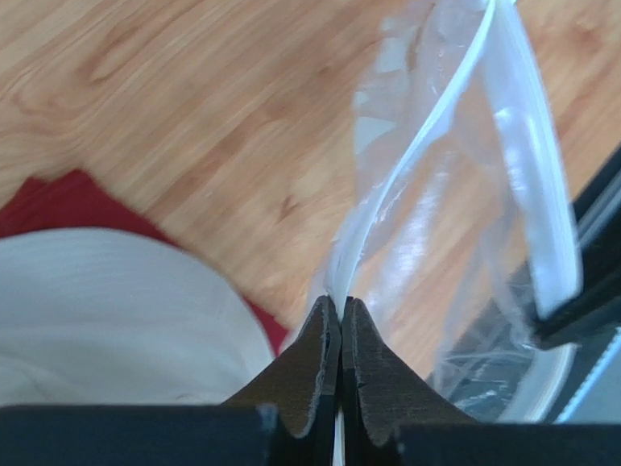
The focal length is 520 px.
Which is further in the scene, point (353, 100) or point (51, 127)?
point (353, 100)

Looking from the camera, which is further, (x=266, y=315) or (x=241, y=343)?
(x=266, y=315)

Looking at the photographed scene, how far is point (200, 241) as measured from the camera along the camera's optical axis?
1.272 feet

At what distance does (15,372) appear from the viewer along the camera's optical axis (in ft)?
0.75

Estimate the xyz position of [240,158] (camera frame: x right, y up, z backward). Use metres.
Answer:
(-0.051, 0.055, -0.394)

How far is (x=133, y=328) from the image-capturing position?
287mm

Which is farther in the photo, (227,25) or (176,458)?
(227,25)

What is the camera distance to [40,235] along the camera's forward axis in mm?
325

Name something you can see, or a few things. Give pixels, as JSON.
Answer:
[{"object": "zipper", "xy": [432, 121]}]

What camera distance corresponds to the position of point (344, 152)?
0.42 metres

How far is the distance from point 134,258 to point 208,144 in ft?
0.32

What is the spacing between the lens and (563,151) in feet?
1.67

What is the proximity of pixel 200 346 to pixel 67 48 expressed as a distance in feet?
0.70

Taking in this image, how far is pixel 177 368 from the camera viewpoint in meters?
0.28

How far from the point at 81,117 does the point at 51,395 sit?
19.2 cm

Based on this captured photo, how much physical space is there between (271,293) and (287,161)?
0.10 m

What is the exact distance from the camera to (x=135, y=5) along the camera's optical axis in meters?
0.36

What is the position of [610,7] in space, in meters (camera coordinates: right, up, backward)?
(0.309, 0.232, -0.520)
